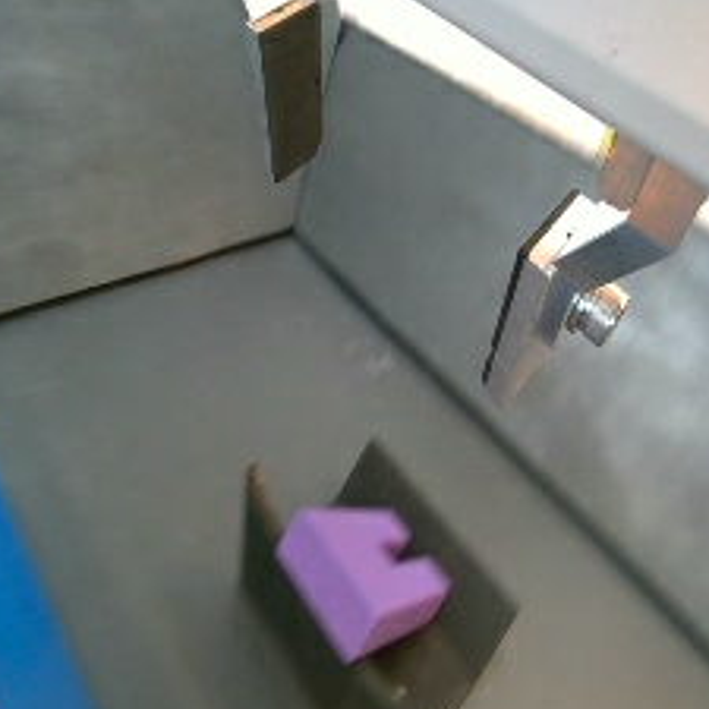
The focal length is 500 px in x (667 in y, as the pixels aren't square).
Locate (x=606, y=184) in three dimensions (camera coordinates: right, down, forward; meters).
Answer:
(0.047, -0.024, 0.090)

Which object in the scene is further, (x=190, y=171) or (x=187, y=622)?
(x=190, y=171)

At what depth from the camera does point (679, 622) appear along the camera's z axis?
33.4 cm

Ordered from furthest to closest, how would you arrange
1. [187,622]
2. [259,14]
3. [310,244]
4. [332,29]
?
1. [332,29]
2. [310,244]
3. [187,622]
4. [259,14]

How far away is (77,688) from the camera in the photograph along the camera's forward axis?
7.71 inches

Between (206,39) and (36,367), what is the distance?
29.5 centimetres

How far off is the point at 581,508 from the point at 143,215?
1.363ft

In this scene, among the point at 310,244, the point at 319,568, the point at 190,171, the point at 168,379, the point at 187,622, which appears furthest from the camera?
the point at 310,244

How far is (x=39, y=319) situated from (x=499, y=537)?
1.242 feet

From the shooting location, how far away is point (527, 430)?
40.0 centimetres

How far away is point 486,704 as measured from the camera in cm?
27.6

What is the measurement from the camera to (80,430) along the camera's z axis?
33.7 centimetres

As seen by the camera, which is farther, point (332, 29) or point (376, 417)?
point (332, 29)

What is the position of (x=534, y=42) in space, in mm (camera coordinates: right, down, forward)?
(26, -34, 71)

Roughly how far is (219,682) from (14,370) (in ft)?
0.776

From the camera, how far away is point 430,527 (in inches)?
11.98

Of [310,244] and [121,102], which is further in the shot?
[310,244]

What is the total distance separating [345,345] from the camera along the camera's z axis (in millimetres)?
455

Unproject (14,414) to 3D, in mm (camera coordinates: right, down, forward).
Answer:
(-232, 31, 334)

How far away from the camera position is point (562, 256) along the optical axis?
98mm

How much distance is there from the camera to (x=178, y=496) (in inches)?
12.59

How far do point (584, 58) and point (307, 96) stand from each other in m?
0.096

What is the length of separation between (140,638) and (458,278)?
1.088 ft
